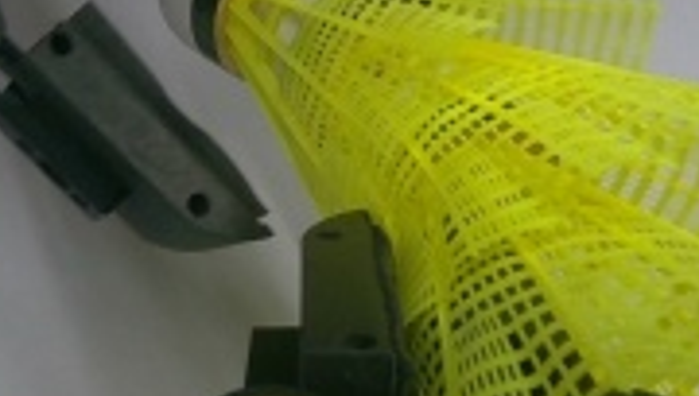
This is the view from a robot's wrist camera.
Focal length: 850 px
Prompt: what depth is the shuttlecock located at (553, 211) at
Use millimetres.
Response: 88 millimetres

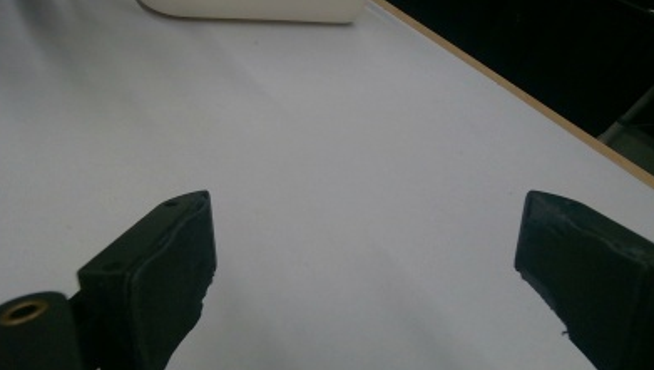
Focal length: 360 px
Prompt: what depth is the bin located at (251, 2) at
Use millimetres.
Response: 331 millimetres

